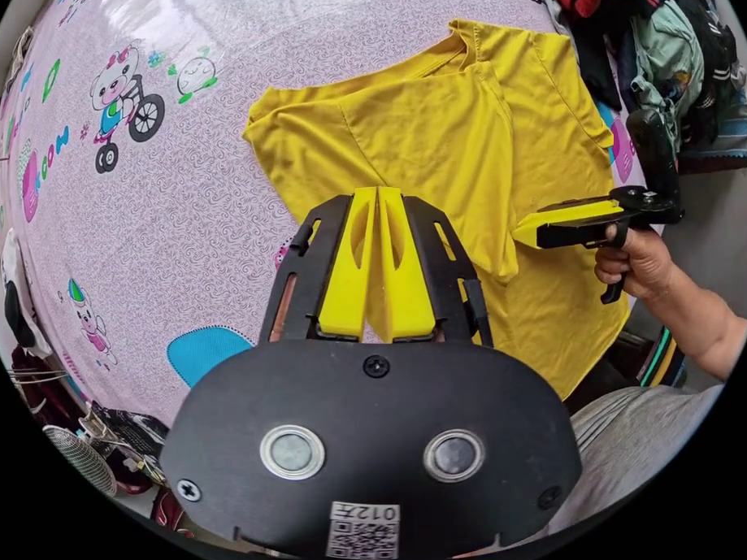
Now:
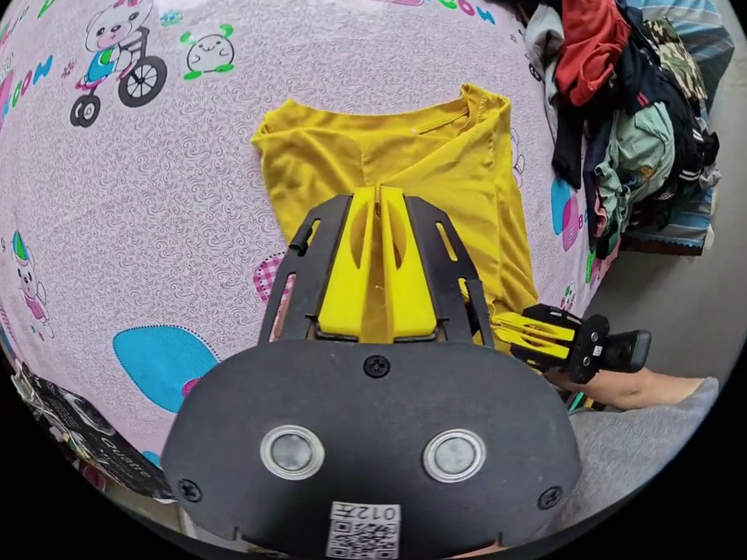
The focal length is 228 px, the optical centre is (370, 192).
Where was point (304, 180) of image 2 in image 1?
[295, 156]
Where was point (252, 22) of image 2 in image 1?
[224, 35]
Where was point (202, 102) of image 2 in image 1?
[198, 117]
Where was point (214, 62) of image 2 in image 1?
[200, 80]
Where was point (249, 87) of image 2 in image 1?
[234, 90]
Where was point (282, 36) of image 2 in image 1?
[252, 37]
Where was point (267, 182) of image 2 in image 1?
[265, 169]
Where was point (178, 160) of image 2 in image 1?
[189, 173]
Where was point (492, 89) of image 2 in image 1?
[487, 20]
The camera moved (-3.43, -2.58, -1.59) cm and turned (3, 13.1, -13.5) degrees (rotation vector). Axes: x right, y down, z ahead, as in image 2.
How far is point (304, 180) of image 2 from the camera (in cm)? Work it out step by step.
Match in image 1: (295, 156)
Lens distortion: small
With the camera's turn undone = (295, 156) rotated by (-3, -13.1, 13.5) degrees = (244, 140)
Disparity in x = 244 - 304 = -60 px
Pixels from centre = 244 - 370 = -126 px
Depth = (focal length × move right - pixels from centre × move ahead) / disparity = (228 × (-3.43) - (-126) × (-1.59)) / (-60) = (-782.04 - 200.34) / (-60) = -982.38 / (-60) = 16.4 cm
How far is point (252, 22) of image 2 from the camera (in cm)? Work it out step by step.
Match in image 1: (224, 35)
Lens distortion: too large to triangulate
Depth by eye ≈ 16.2 cm
